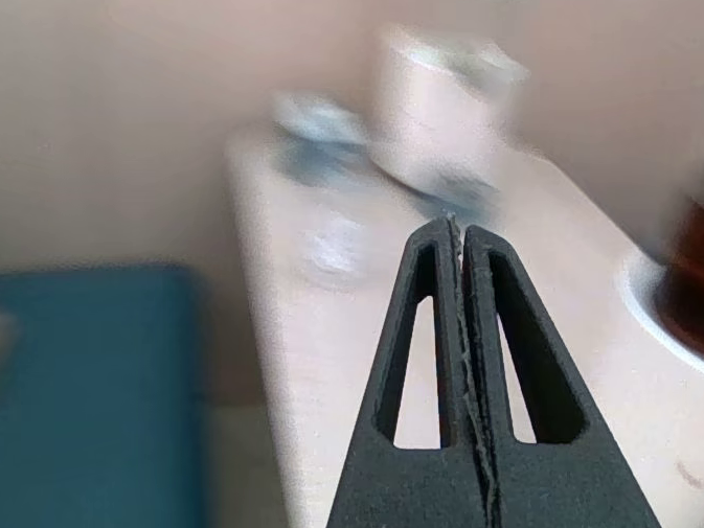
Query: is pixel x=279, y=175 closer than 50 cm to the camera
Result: No
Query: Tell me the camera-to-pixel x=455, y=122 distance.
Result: Approx. 113.4 cm
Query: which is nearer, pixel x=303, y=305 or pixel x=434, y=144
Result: Pixel x=303, y=305
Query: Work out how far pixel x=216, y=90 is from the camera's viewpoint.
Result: Approx. 132.9 cm
